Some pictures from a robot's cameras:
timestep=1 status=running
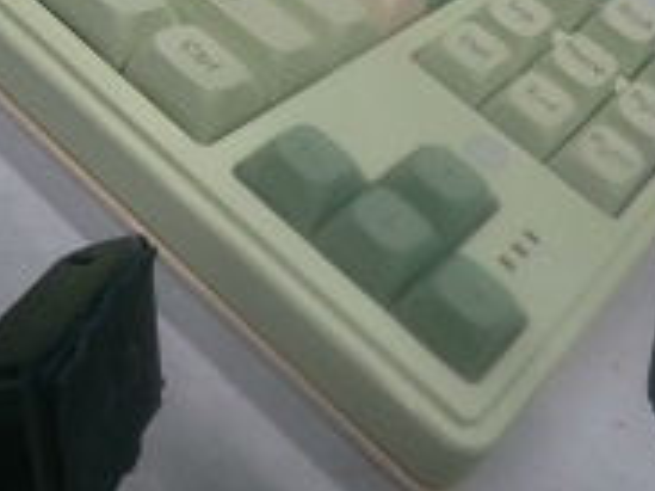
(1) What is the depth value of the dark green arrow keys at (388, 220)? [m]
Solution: Depth: 0.137 meters.
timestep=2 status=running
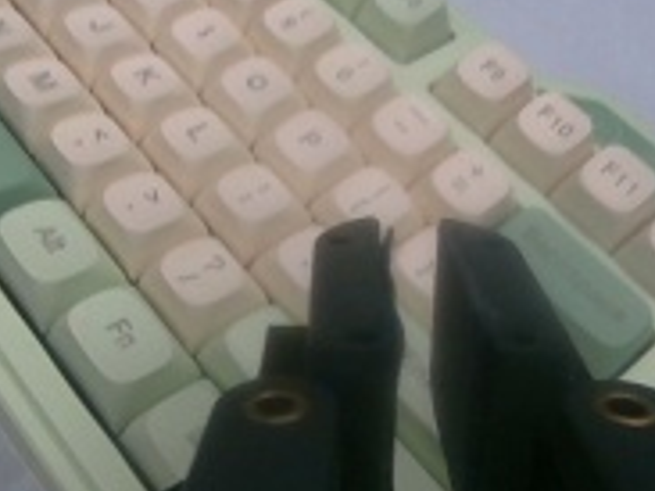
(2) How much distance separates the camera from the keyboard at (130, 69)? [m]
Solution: Estimated at 0.168 meters.
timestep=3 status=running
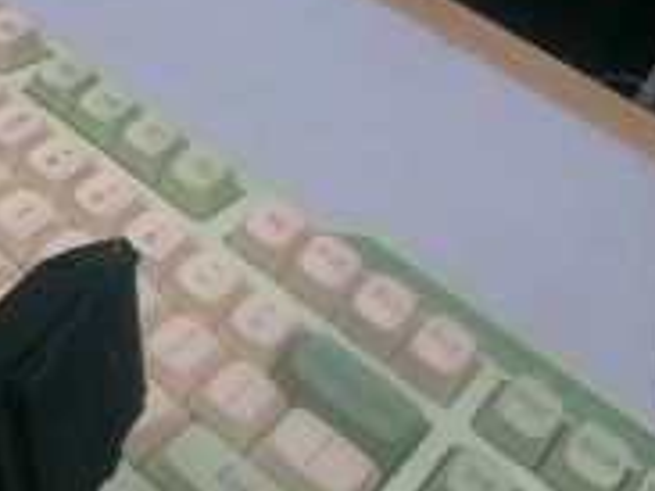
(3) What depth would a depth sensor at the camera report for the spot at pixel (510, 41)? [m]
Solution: 0.470 meters from the camera.
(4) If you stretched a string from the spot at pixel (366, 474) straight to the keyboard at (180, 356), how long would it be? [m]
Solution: Somewhere around 0.051 meters.
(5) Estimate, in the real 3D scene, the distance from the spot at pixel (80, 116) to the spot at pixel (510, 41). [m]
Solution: Close to 0.311 meters.
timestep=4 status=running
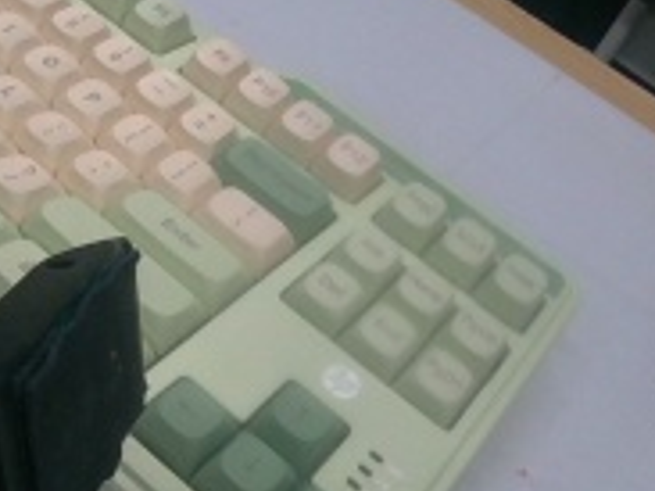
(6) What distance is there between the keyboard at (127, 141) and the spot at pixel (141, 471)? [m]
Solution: My estimate is 0.100 meters.
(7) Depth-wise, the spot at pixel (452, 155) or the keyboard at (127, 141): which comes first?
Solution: The keyboard at (127, 141) is nearer.
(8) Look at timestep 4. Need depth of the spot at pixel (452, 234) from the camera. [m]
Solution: The depth is 0.236 meters.
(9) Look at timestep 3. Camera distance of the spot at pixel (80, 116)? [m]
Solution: The depth is 0.234 meters.
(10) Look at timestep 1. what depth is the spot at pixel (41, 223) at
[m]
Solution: Depth: 0.149 meters.
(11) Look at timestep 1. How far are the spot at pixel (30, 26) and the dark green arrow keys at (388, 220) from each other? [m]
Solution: 0.078 meters
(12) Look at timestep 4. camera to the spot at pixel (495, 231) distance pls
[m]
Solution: Roughly 0.259 meters from the viewpoint.
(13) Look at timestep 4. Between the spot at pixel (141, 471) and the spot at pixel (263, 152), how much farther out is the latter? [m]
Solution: Estimated 0.068 meters.
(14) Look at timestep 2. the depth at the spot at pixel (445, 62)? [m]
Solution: Around 0.190 meters.
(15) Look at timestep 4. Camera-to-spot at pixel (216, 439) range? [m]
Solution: 0.175 meters.
